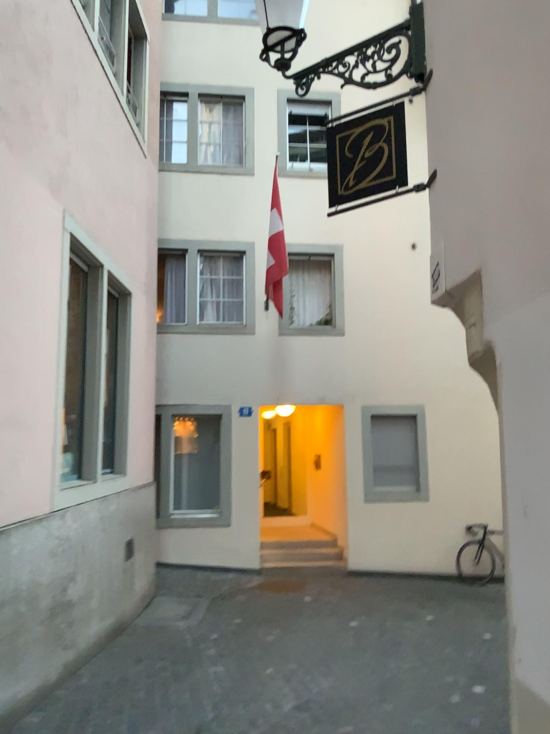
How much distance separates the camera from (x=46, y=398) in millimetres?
4188

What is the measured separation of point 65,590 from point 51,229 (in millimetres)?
2682

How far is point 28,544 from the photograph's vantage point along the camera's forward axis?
4043mm

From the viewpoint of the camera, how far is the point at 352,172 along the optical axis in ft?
11.5

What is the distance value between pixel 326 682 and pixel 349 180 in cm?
350

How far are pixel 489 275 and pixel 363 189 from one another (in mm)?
1307

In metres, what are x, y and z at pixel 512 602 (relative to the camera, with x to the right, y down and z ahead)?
(0.83, 0.84, 2.12)

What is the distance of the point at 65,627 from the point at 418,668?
273 centimetres

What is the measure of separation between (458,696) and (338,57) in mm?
4328

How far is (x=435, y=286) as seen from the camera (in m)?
2.98

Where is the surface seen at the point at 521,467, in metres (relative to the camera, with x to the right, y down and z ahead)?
(0.85, 0.37, 2.10)

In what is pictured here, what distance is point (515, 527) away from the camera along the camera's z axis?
212 centimetres

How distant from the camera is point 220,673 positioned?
4.53 metres

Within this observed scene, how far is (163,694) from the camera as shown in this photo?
13.6ft

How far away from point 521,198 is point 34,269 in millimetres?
3227

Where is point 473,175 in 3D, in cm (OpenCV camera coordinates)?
(82, -76, 252)

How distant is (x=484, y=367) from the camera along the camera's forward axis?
8.25 ft

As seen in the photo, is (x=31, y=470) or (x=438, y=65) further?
(x=31, y=470)

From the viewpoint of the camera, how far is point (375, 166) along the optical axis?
343cm

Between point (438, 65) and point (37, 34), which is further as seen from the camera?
point (37, 34)

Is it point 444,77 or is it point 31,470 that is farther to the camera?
point 31,470
